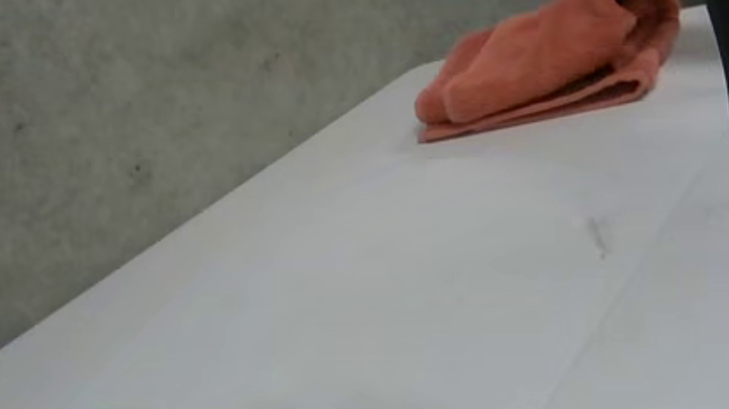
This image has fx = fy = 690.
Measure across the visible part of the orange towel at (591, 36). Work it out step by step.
Actual span ≈ 23.0 cm
Endpoints: (442, 66), (677, 19)
Span in pixels = sqrt((677 - 442)^2 + (66 - 19)^2) = 240 px
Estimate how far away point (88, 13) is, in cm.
69.0
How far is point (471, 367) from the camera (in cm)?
32.9
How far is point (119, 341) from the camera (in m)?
0.52
